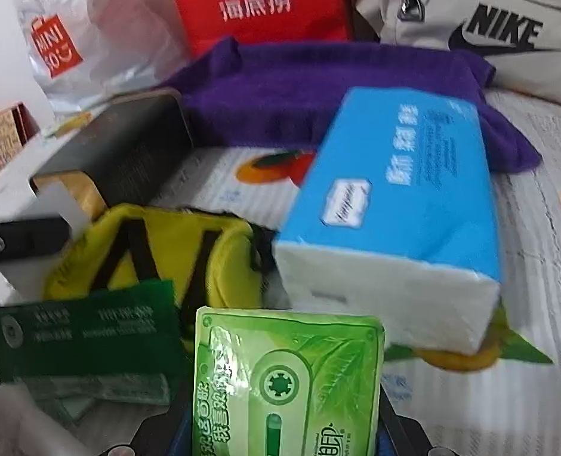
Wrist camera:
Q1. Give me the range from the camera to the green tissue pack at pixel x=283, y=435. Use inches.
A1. 3.1 in

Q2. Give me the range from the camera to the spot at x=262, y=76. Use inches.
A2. 17.2 in

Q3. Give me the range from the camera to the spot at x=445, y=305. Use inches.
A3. 5.0 in

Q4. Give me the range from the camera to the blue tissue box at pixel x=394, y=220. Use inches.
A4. 5.2 in

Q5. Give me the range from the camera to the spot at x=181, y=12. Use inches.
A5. 17.9 in

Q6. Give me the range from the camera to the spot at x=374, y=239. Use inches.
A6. 5.1 in

